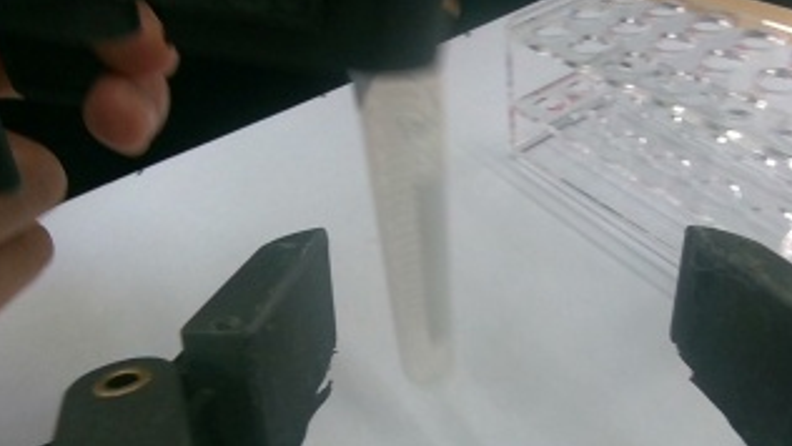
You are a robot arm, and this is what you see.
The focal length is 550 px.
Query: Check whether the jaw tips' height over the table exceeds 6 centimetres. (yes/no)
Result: Yes.
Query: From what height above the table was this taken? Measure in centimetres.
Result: 17.7
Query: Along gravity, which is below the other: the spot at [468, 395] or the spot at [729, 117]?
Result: spot at [468, 395]
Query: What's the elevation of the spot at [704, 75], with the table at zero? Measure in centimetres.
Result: 6.9
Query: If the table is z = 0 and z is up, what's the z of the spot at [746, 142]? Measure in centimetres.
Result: 6.7
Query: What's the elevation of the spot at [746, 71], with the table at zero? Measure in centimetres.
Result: 7.0
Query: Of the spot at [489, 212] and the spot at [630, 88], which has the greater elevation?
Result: spot at [630, 88]
